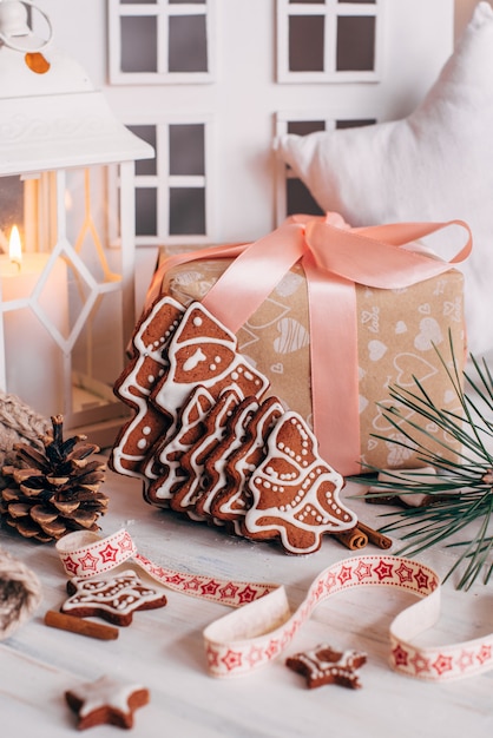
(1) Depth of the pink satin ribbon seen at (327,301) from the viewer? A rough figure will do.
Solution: roughly 0.98 m
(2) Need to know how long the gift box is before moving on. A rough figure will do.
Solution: roughly 0.21 m
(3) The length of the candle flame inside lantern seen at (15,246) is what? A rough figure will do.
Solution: roughly 0.03 m
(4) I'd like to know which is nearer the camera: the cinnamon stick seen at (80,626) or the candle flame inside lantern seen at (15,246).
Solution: the cinnamon stick
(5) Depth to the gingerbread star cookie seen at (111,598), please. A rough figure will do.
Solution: roughly 0.84 m
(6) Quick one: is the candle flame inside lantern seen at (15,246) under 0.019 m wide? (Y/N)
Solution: Y
